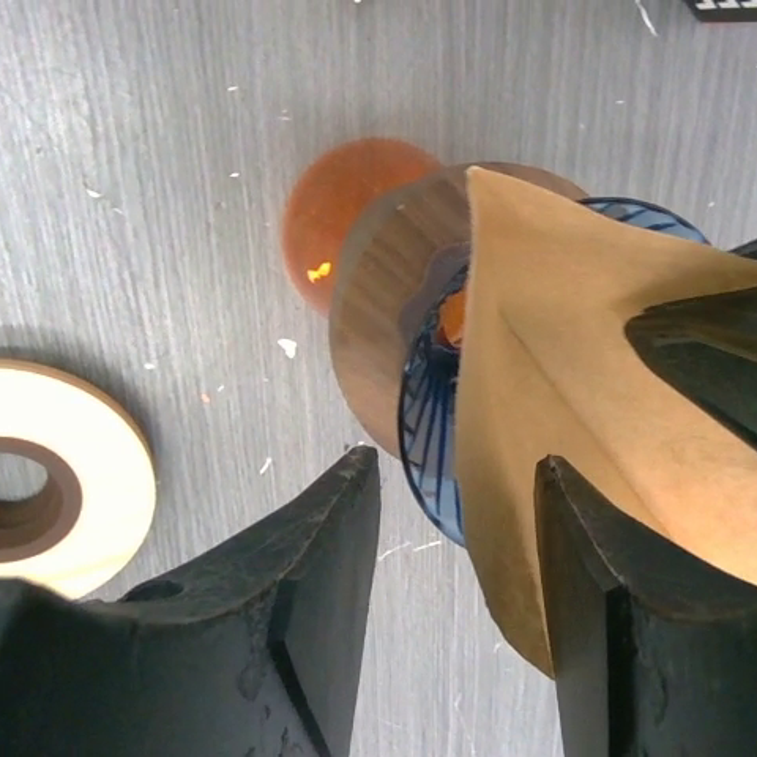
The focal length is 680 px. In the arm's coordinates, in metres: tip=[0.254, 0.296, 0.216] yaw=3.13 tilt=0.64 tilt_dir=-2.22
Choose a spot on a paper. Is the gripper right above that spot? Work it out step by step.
Paper: pixel (563, 395)
Where the gripper would land: (455, 469)
Gap right in the image: about 0.026 m
Gap up in the image: about 0.014 m
Image right, in the arm's axes = (cos(yaw), sin(yaw)) = (cos(3.13), sin(3.13)) = (-1.000, 0.012)
Image up, in the arm's axes = (-sin(yaw), cos(yaw)) = (-0.012, -1.000)
Move = gap right * image right + gap up * image up = 0.026 * (-1.000, 0.012) + 0.014 * (-0.012, -1.000) = (-0.026, -0.014) m
Target = tip + move = (0.254, 0.296) + (-0.026, -0.014) = (0.228, 0.282) m
Distance to move = sqrt((-0.026)^2 + (-0.014)^2) = 0.030 m
Lined up (within 0.02 m)? 0.030 >= 0.02, so no
